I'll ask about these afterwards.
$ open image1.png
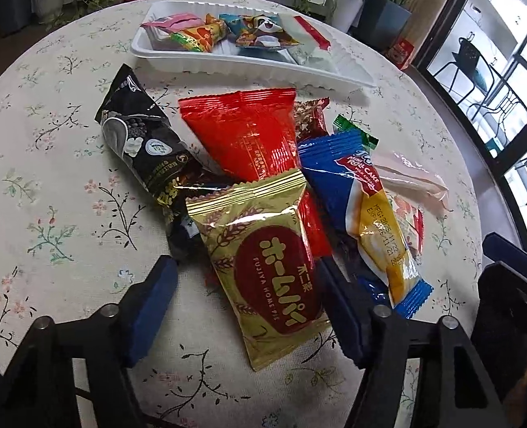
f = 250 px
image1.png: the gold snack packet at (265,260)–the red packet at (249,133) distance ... 6.8 cm
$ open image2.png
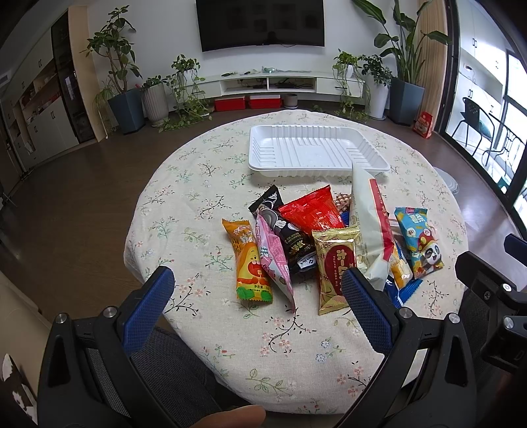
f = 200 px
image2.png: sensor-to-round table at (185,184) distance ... 37.4 cm
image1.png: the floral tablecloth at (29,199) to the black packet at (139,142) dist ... 9.6 cm
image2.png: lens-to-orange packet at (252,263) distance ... 21.8 cm
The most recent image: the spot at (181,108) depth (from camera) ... 194.5 cm
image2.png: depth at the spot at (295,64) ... 182.9 cm
